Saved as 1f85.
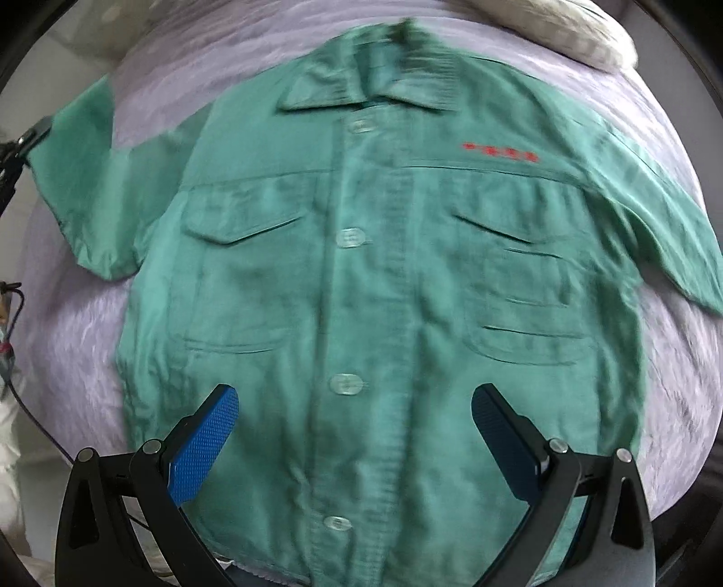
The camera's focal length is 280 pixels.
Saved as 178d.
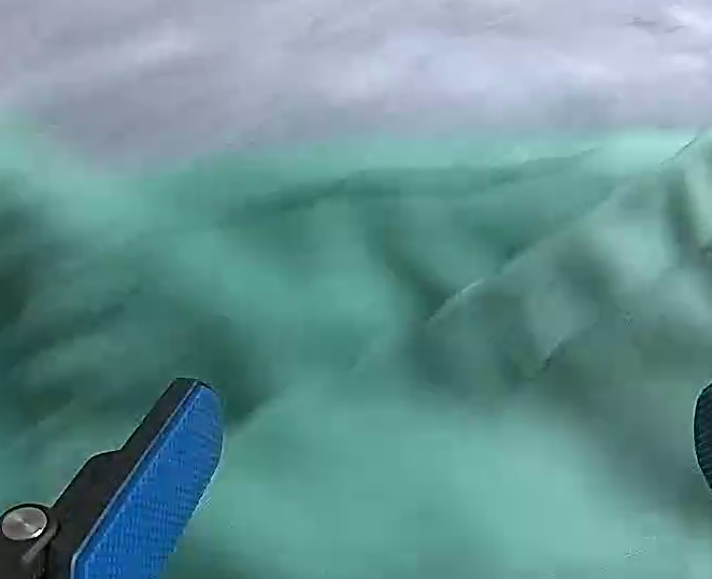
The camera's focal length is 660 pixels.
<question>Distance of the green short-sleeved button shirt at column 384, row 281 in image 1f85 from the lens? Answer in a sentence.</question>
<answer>It's 21.3 cm away.</answer>
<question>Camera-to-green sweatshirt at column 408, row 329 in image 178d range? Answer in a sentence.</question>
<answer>It's about 15.7 cm away.</answer>
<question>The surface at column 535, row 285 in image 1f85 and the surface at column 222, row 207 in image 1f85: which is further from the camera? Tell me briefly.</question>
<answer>Farther: the surface at column 222, row 207 in image 1f85</answer>
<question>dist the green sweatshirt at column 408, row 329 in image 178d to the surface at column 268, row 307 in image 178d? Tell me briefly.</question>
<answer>Roughly 3.4 cm.</answer>
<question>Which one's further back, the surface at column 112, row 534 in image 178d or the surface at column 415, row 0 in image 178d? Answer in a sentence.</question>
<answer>The surface at column 415, row 0 in image 178d sits farther back.</answer>
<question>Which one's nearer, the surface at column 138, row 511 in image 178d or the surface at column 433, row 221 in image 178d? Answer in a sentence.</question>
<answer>Pretty sure it's the surface at column 138, row 511 in image 178d.</answer>
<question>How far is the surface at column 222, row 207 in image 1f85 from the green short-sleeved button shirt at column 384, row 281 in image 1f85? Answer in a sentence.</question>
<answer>They're about 18.1 cm apart.</answer>
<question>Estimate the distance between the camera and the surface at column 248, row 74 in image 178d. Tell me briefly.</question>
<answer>Somewhere near 19.8 cm.</answer>
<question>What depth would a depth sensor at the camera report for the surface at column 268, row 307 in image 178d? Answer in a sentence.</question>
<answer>The camera is 15.9 cm from the surface at column 268, row 307 in image 178d.</answer>
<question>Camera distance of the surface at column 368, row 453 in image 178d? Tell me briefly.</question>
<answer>14.8 cm, roughly.</answer>
